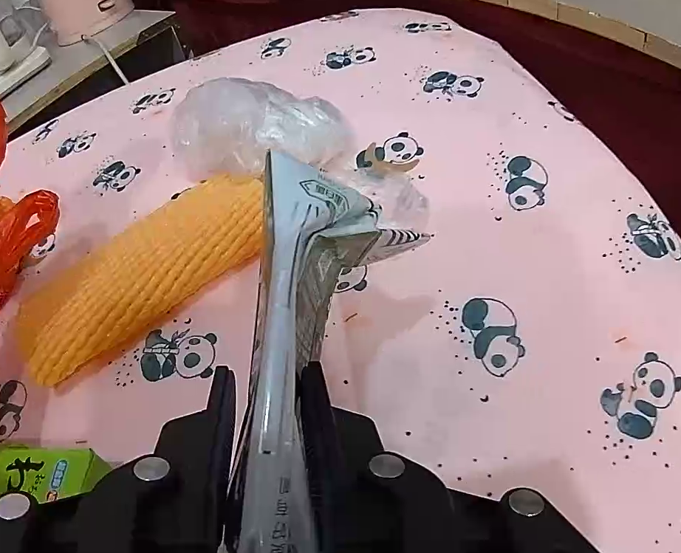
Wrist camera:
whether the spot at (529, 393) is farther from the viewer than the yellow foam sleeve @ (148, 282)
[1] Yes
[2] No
[2] No
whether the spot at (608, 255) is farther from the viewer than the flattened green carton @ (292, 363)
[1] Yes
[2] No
[1] Yes
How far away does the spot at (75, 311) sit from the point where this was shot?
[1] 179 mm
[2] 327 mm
[1] 179 mm
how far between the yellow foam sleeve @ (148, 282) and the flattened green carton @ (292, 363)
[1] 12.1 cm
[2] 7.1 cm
[1] 12.1 cm
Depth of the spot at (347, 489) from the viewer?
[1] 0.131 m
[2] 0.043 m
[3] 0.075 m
[3] 0.075 m
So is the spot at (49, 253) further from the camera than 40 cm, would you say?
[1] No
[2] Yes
[1] No
